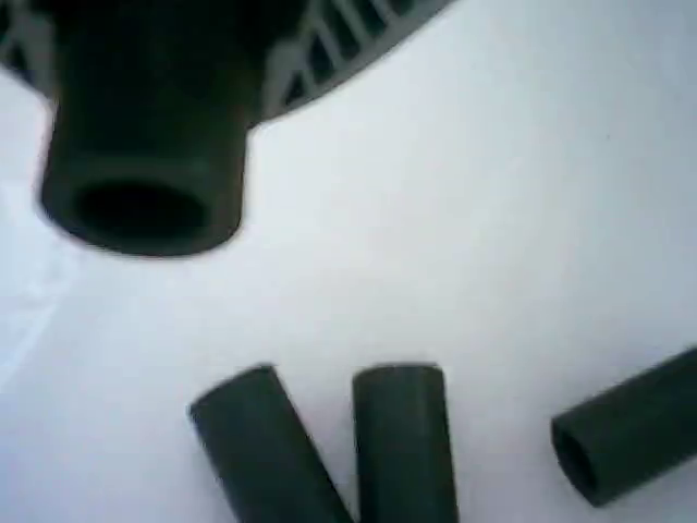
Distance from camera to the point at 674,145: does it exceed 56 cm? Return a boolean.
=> False
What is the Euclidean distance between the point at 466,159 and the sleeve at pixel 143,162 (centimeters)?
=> 20.5
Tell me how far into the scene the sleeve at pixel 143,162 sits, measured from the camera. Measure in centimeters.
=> 5.2
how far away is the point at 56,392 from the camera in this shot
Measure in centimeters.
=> 25.5
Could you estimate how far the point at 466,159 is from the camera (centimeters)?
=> 23.7
